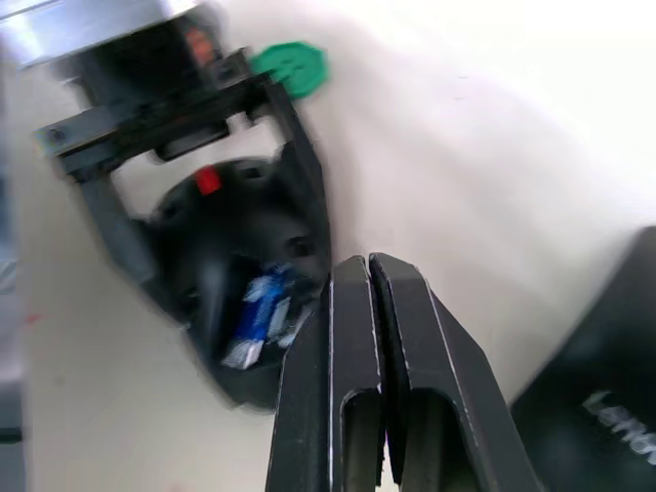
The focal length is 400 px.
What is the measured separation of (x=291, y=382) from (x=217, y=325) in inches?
3.30

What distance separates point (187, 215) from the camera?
0.157 metres

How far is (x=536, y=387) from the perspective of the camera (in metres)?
0.134

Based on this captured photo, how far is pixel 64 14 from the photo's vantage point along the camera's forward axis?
0.337 ft

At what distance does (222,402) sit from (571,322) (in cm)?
13.5

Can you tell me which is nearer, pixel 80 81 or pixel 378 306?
pixel 378 306

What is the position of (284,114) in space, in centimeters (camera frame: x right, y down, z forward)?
(-1.7, -5.0, 15.7)

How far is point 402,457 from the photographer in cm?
6.2

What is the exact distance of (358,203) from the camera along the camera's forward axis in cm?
18.6

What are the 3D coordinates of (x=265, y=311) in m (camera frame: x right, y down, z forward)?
(-0.021, 0.024, 0.139)

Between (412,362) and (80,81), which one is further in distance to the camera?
(80,81)

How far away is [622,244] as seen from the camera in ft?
0.540

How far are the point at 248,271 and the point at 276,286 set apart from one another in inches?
0.47

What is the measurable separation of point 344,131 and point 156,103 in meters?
0.096

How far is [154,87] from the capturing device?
14.1cm

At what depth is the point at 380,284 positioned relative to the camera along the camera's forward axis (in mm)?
79

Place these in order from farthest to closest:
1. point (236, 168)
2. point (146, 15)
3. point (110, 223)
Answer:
1. point (236, 168)
2. point (110, 223)
3. point (146, 15)

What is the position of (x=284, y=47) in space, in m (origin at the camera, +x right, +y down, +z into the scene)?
(-0.026, -0.117, 0.241)

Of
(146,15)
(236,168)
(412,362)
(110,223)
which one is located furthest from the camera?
(236,168)

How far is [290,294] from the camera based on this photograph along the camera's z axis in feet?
0.458
